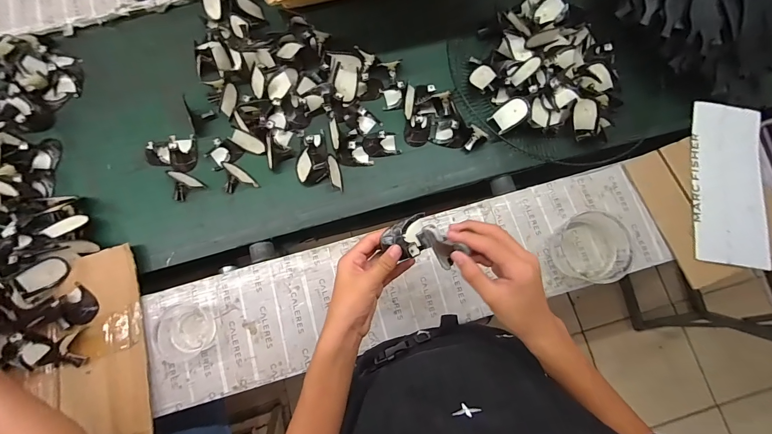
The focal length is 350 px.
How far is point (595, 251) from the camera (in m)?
0.55
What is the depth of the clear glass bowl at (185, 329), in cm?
56.7
